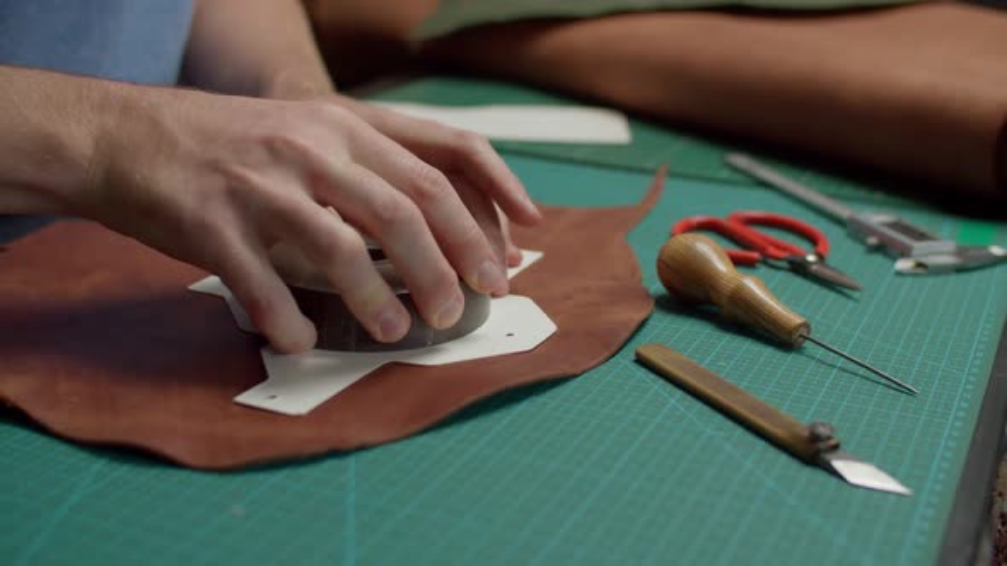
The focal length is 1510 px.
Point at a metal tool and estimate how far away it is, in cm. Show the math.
Location: (767, 420)
Edges: (637, 348), (907, 495)
Apparent span = sqrt((907 - 637)**2 + (495 - 348)**2) = 307 px
Physical span ~ 11.4 cm
Distance from the camera = focal length * physical span / apparent span = 1510 * 11.4 / 307 = 56.1 cm
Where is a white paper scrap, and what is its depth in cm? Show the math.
Location: (350, 367)
Edges: (234, 398), (552, 323)
Apparent span = sqrt((552 - 234)**2 + (398 - 323)**2) = 327 px
Physical span ~ 12.8 cm
Distance from the camera = focal length * physical span / apparent span = 1510 * 12.8 / 327 = 59.1 cm
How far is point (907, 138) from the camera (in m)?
0.841
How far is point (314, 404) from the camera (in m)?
0.561
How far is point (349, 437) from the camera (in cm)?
54.4
